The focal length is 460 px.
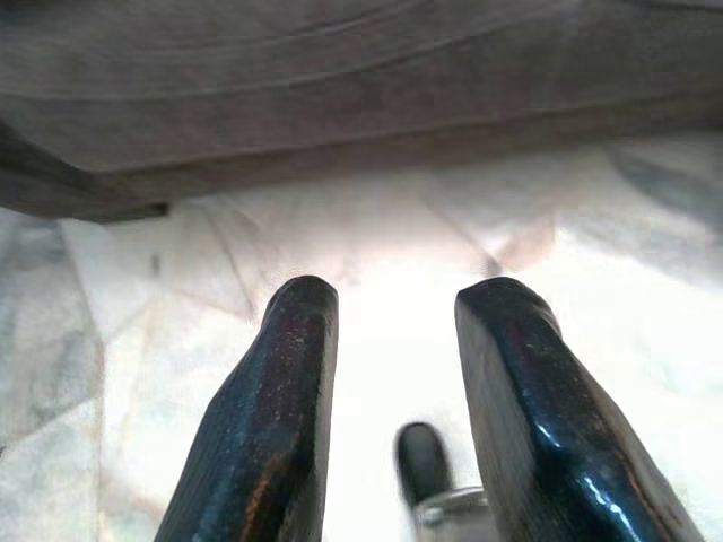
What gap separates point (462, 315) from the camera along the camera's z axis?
0.10 metres

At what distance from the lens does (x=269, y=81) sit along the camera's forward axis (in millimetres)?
396

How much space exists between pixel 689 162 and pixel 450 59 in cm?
61.0

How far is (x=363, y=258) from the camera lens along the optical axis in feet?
2.48

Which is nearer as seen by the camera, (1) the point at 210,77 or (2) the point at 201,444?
(2) the point at 201,444

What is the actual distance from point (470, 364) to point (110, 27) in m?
0.40

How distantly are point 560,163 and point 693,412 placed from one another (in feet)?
1.39

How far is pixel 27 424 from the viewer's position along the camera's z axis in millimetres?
697

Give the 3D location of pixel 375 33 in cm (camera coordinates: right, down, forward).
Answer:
(1.0, -19.1, 37.2)

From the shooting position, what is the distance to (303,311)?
0.08 meters

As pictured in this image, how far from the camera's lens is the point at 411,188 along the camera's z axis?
796mm

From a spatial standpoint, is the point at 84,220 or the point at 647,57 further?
the point at 84,220

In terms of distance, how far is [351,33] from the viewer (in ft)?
1.21

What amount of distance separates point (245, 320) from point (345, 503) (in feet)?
1.00

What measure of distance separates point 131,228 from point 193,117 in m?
0.47

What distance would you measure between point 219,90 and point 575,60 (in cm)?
31.6

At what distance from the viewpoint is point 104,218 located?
779 millimetres

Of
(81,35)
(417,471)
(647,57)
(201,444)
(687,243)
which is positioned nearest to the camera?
(201,444)

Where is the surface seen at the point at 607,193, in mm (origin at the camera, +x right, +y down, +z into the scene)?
(401, -123, 752)

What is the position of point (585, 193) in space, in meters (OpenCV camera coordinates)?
(0.367, -0.123, 0.755)

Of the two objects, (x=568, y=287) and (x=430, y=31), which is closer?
(x=430, y=31)

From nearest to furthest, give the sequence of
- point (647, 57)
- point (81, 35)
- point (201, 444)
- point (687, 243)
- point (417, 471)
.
1. point (201, 444)
2. point (81, 35)
3. point (647, 57)
4. point (417, 471)
5. point (687, 243)

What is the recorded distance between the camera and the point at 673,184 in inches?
29.72
